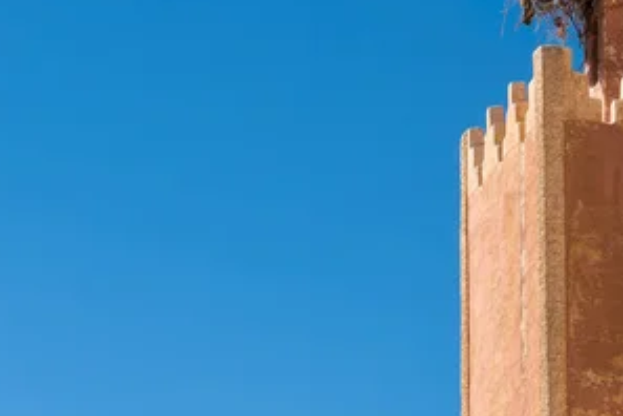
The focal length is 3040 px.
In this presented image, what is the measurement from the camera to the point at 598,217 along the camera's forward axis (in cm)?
2635

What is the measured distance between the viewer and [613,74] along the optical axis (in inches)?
1082

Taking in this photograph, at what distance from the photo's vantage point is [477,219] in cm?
2860

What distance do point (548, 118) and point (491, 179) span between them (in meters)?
1.76

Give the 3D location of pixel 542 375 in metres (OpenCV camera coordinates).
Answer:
(1.96, 1.42, 25.84)

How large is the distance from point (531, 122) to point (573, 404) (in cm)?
263

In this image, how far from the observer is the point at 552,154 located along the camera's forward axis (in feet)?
86.6

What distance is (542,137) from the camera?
86.7 feet

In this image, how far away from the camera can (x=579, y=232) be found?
2628 cm

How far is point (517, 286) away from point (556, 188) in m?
1.08

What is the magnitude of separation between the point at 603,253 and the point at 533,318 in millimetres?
827

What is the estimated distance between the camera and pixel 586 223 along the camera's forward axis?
26306 mm

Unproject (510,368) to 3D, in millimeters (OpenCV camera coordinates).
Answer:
(1765, 1421, 26879)

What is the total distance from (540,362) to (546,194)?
1.48 m

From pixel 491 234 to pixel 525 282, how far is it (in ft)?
4.62

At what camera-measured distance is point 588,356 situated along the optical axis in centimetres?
2598

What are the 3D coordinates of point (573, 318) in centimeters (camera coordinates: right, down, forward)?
(225, 95, 2604)

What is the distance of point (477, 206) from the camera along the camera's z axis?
2865 centimetres
